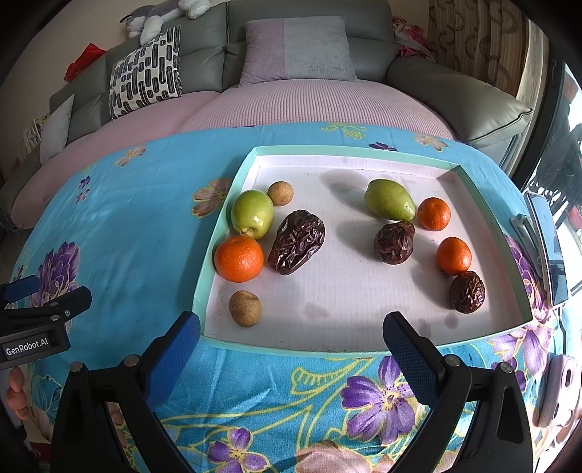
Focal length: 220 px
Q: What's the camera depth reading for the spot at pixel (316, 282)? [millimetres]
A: Close to 179 millimetres.
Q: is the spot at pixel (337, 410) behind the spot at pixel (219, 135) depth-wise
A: No.
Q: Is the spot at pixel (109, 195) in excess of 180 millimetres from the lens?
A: Yes.
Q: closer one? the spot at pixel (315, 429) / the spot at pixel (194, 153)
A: The spot at pixel (315, 429) is closer.
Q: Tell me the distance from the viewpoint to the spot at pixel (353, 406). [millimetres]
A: I'd estimate 121 millimetres.
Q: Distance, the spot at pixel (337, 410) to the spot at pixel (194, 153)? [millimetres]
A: Somewhere around 388 millimetres.
